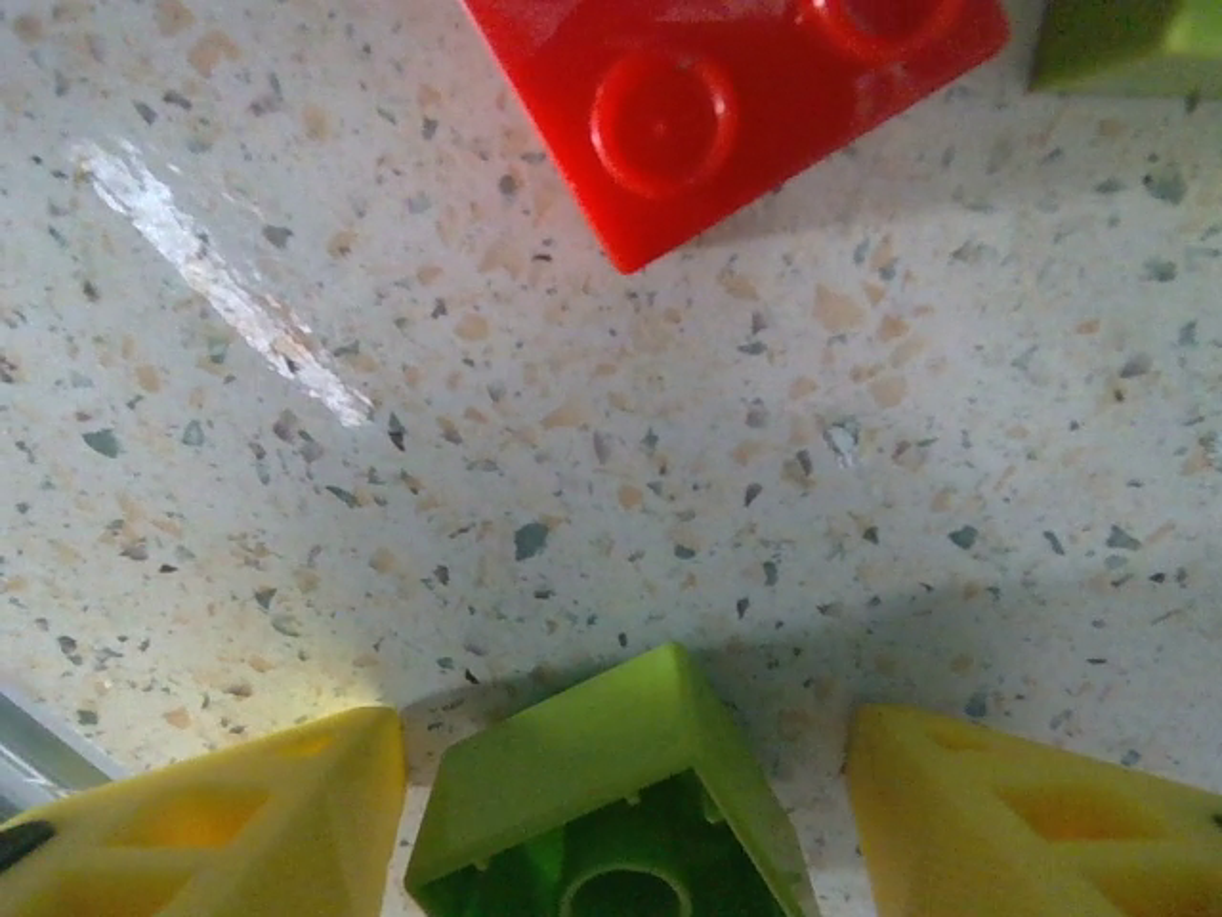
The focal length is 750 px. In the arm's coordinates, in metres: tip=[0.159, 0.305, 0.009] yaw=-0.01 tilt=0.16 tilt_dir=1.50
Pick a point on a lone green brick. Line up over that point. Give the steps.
Lone green brick: pixel (592, 803)
Where the gripper would land: (625, 743)
Error right in the image ≈ -0.004 m
Error up in the image ≈ 0.010 m (measured parallel to the ground, though from here the point appears below the landing spot)
Image right, in the arm's axes = (cos(yaw), sin(yaw)) = (cos(-0.01), sin(-0.01)) = (1.000, -0.010)
Image up, in the arm's axes = (-sin(yaw), cos(yaw)) = (0.010, 1.000)
Move = error right × image right + error up × image up = -0.004 × (1.000, -0.010) + 0.010 × (0.010, 1.000) = (-0.004, 0.010) m
Goal = tip + move = (0.159, 0.305) + (-0.004, 0.010) = (0.155, 0.315) m
Distance to move = √((-0.004)² + 0.010²) = 0.011 m
Lined up already (within 0.02 m)? 0.011 < 0.02, so yes
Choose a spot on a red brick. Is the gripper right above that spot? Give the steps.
Red brick: pixel (736, 98)
Where the gripper would land: (625, 743)
Error right in the image ≈ 0.007 m
Error up in the image ≈ 0.070 m
Image right, in the arm's axes = (cos(yaw), sin(yaw)) = (cos(-0.01), sin(-0.01)) = (1.000, -0.010)
Image up, in the arm's axes = (-sin(yaw), cos(yaw)) = (0.010, 1.000)
Move = error right × image right + error up × image up = 0.007 × (1.000, -0.010) + 0.070 × (0.010, 1.000) = (0.008, 0.070) m
Goal = tip + move = (0.159, 0.305) + (0.008, 0.070) = (0.167, 0.375) m
Distance to move = √(0.008² + 0.070²) = 0.070 m
Lined up (within 0.02 m)? 0.070 ≥ 0.02, so no
